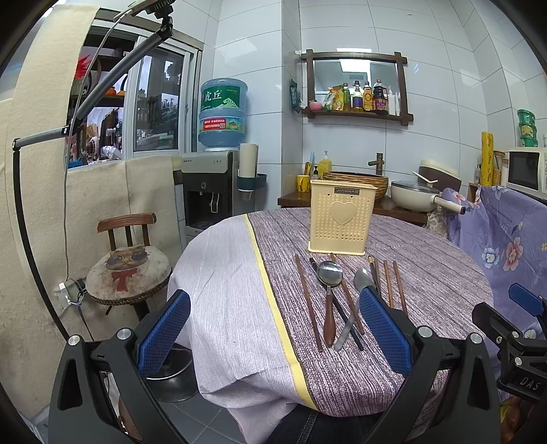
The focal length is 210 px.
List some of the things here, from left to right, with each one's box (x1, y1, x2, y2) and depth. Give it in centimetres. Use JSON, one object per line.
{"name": "wooden chair", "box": [86, 213, 172, 320], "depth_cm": 50.9}
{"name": "black water dispenser", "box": [181, 150, 255, 241], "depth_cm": 102.3}
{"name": "blue water bottle", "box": [198, 78, 248, 148], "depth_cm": 91.0}
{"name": "yellow cup", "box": [296, 175, 310, 192], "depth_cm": 130.5}
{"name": "wooden framed mirror", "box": [301, 49, 414, 126], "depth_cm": 116.3}
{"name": "beige plastic utensil holder", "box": [308, 180, 377, 255], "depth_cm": 41.7}
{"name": "metal spoon", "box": [317, 261, 343, 347], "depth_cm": 32.6}
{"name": "yellow soap bottle", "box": [318, 151, 332, 179], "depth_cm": 132.2}
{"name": "woven basin", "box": [323, 171, 389, 201], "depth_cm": 95.2}
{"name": "metal spoon", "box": [334, 268, 376, 351], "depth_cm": 32.5}
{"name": "white cooking pot", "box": [391, 182, 466, 214], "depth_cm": 82.4}

